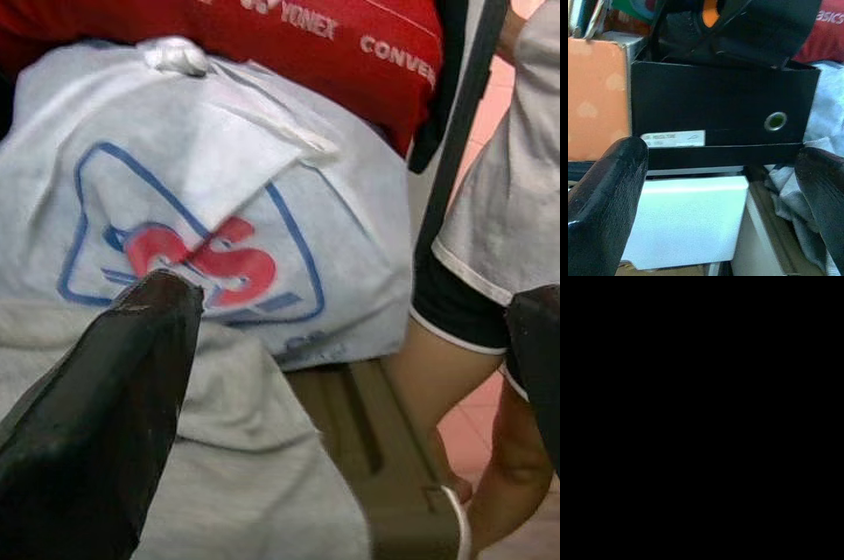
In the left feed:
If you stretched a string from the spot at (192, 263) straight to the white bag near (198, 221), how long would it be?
24 mm
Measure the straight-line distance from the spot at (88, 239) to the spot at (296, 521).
185 mm
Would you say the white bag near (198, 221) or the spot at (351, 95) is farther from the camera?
the spot at (351, 95)
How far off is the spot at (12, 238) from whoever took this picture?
267 mm
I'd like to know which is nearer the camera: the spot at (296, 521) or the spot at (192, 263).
the spot at (296, 521)
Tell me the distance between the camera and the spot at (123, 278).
268 mm
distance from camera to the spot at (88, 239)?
272 mm
